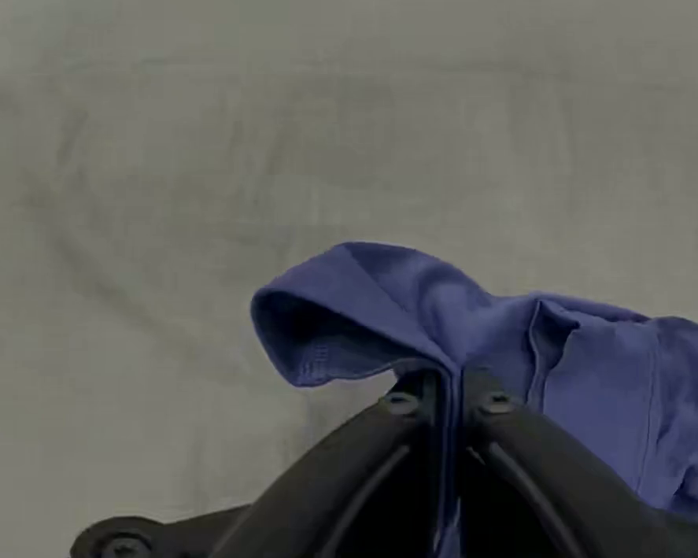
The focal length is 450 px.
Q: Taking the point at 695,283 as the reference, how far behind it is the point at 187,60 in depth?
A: approximately 34mm
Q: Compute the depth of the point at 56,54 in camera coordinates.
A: approximately 239mm
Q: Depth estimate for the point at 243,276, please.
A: approximately 204mm
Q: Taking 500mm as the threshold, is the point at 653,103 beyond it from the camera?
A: no
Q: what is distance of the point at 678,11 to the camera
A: approximately 267mm
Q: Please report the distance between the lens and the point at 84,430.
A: approximately 184mm
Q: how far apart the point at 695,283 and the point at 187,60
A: approximately 325mm
